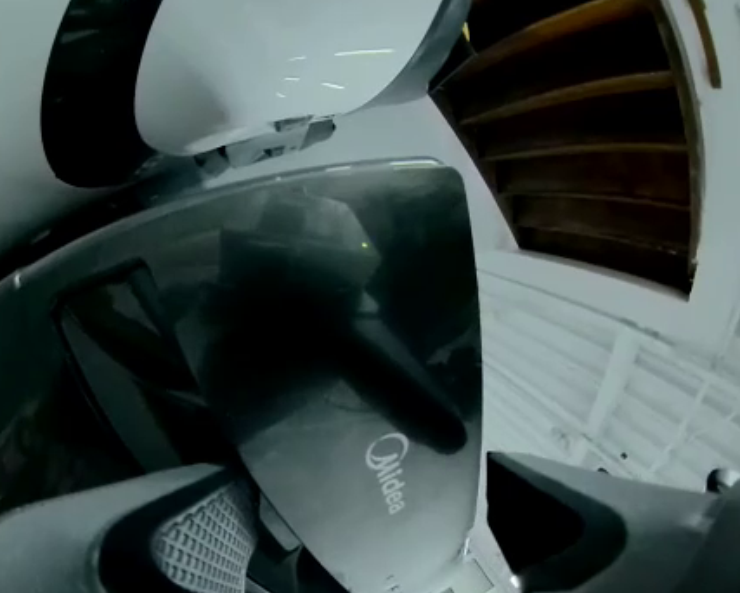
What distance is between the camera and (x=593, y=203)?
120.0cm

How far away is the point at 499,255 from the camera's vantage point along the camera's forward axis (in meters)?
2.031

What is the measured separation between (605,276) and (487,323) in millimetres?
1643

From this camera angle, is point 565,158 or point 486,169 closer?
point 565,158

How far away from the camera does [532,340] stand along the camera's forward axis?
2.193 m

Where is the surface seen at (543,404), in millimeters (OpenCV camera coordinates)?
(1740, 1055, 2173)

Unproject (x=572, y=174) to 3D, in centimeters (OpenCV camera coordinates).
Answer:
(106.6, -69.0, 114.3)

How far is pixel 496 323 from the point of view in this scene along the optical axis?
2.648 metres

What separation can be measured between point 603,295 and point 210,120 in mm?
1855

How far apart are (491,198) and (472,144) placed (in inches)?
16.41

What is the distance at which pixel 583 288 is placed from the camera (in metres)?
1.375

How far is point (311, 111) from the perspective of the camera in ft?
1.057

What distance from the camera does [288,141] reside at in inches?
36.11

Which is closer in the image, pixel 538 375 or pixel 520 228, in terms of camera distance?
pixel 520 228

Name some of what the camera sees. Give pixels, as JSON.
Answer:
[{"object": "detergent drawer", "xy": [356, 411]}]

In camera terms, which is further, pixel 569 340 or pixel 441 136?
pixel 569 340

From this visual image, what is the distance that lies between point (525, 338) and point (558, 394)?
0.617 m

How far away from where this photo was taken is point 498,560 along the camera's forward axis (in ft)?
10.138
